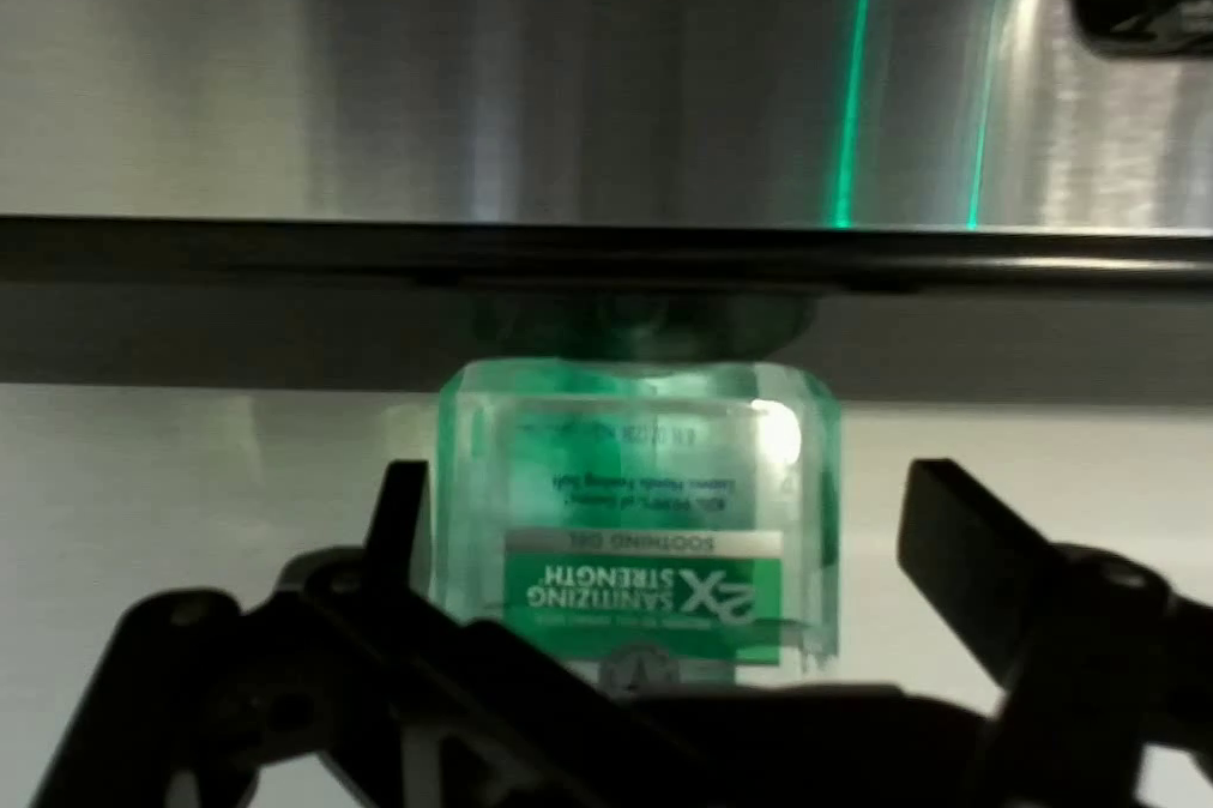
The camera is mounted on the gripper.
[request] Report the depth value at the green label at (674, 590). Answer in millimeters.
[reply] 144
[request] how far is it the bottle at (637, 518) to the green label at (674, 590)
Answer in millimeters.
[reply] 13
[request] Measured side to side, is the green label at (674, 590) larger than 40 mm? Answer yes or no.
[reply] No
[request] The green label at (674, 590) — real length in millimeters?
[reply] 45
